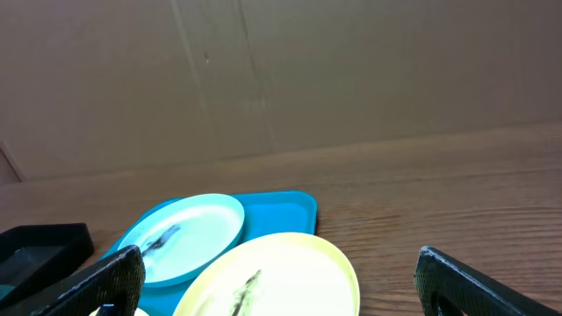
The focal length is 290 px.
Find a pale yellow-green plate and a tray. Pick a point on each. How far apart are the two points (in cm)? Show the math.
Pale yellow-green plate: at (307, 285), depth: about 29.8 cm
Tray: at (282, 211), depth: about 43.5 cm
Gap in the image plane: about 5.8 cm
Depth gap = 43.5 - 29.8 = 13.7 cm
Total distance = sqrt(gap in the image plane^2 + depth gap^2) = sqrt(5.8^2 + 13.7^2) = 14.9 cm
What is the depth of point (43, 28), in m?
0.647
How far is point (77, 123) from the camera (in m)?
0.740
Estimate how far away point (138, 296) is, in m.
0.093
